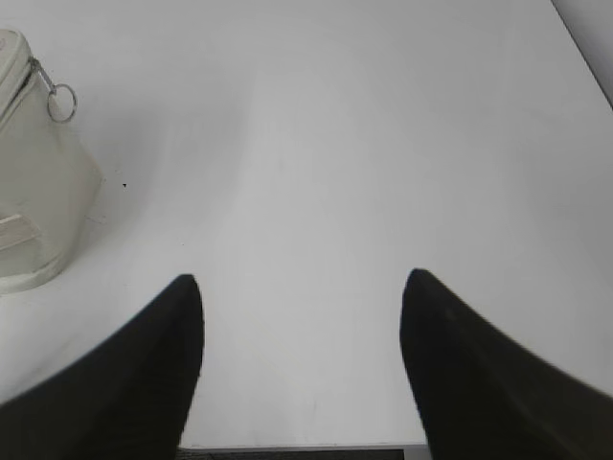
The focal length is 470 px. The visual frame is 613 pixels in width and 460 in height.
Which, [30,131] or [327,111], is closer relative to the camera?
[30,131]

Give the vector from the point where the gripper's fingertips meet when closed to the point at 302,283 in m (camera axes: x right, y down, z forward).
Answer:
(-0.004, 0.027, 0.230)

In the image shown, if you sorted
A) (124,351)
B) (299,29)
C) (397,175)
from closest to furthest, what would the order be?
(124,351) → (397,175) → (299,29)

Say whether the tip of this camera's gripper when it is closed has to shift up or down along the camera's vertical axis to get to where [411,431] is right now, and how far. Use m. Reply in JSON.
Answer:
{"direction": "down", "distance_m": 0.108}

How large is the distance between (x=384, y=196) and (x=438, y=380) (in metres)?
0.302

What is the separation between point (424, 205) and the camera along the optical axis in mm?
384

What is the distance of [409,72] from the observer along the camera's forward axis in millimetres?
478

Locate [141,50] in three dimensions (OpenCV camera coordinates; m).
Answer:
(-0.186, -0.181, 0.527)

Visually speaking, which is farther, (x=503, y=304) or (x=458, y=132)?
(x=458, y=132)

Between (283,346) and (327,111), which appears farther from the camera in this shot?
(327,111)

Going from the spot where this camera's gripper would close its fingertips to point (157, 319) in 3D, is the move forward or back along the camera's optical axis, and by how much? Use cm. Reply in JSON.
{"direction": "back", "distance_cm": 2.8}

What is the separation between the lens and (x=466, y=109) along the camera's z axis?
1.449 ft

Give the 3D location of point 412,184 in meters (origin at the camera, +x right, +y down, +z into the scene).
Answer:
(0.087, -0.024, 0.396)

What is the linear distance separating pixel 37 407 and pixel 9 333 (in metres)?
0.335

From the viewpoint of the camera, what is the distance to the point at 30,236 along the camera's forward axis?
1.106ft

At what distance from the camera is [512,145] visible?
1.357ft

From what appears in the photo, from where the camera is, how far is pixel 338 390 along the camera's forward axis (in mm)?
306

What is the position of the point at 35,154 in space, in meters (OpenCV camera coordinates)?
(-0.193, -0.041, 0.335)

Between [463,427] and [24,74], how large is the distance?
0.335 m

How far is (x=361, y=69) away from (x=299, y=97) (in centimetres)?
7.4

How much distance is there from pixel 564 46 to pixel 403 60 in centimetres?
16.3

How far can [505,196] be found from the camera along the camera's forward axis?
1.258 feet

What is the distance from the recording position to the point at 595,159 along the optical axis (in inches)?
15.70

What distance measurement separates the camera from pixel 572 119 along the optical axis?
42.6cm

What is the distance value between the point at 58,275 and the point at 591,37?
56.3cm

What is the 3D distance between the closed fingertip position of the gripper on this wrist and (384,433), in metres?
0.207

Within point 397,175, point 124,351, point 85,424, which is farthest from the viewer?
point 397,175
